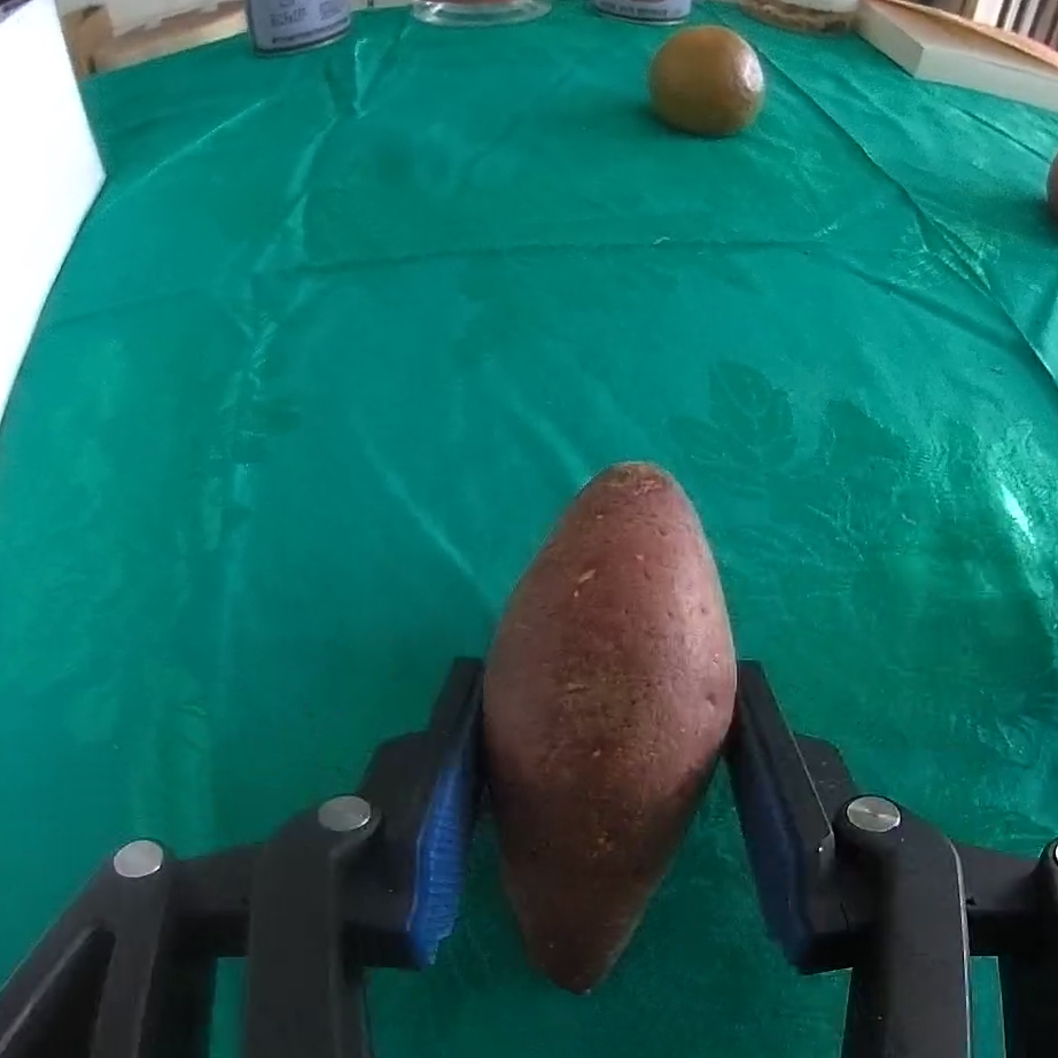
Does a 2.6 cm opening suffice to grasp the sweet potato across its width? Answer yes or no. No
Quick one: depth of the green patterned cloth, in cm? 19.0
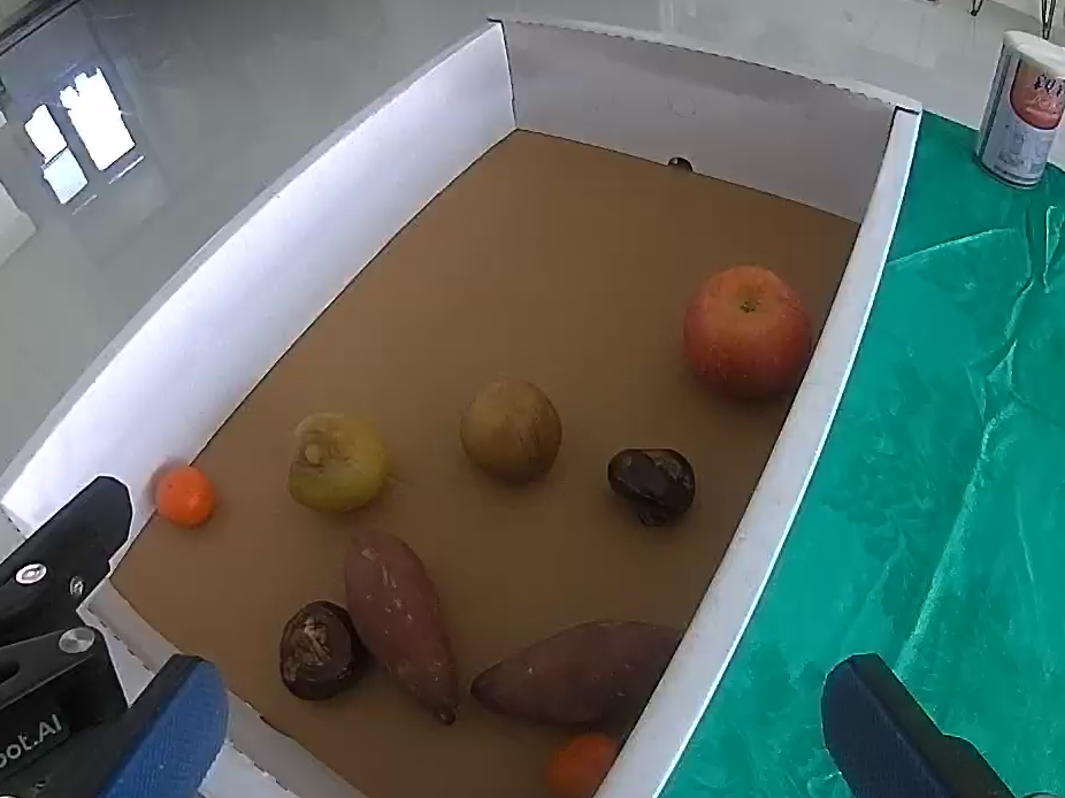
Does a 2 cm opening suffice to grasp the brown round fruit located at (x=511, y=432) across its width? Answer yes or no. No
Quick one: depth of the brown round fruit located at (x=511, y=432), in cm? 31.9
